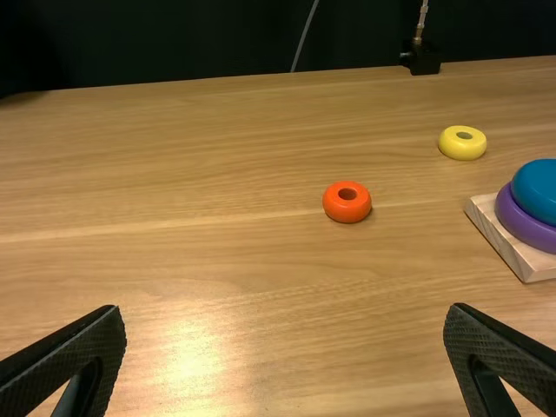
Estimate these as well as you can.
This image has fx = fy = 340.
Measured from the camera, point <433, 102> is 47.4 centimetres away.
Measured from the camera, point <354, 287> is 25.2 centimetres away.
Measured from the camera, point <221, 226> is 30.6 centimetres away.
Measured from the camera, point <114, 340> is 7.6 centimetres away.
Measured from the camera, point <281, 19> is 55.8 centimetres away.
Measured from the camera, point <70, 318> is 24.1 centimetres away.
